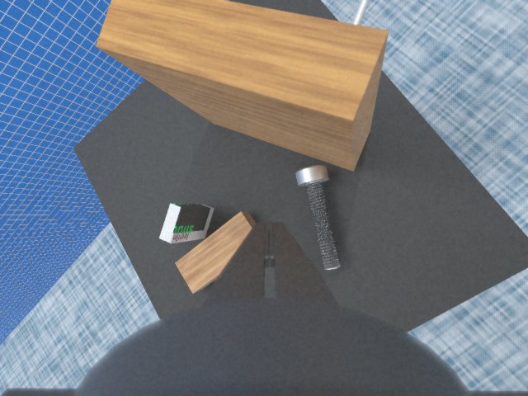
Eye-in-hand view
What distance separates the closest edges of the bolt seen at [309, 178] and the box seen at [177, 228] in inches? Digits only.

4.1

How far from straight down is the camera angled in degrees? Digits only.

18

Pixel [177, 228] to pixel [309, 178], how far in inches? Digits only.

5.3

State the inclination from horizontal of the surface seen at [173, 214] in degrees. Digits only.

1

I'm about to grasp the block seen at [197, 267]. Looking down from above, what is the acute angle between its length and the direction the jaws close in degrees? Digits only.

36

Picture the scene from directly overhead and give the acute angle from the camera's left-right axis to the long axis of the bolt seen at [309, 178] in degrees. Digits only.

78

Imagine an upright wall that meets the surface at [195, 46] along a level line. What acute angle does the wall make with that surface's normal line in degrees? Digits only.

0

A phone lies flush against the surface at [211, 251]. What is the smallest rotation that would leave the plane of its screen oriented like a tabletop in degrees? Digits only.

0

